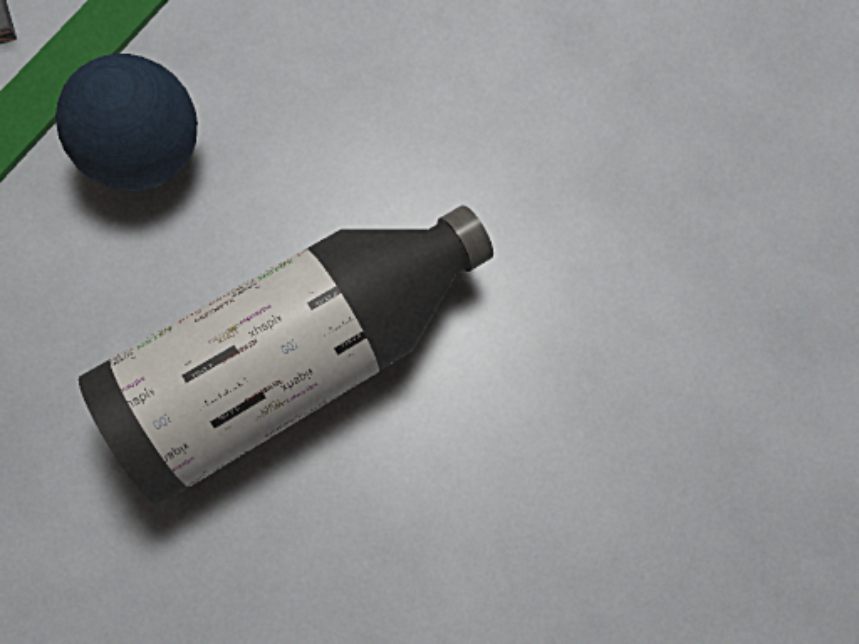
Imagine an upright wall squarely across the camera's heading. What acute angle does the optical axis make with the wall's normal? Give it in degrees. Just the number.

72

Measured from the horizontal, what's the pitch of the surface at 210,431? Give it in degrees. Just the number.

46

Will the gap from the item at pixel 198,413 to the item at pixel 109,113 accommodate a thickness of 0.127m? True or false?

False

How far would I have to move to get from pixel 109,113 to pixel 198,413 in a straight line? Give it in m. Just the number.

0.149

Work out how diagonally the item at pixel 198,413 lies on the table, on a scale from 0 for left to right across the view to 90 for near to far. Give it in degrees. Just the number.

33

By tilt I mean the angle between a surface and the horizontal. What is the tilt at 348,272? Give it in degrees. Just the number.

6

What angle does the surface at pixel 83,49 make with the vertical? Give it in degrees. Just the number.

90

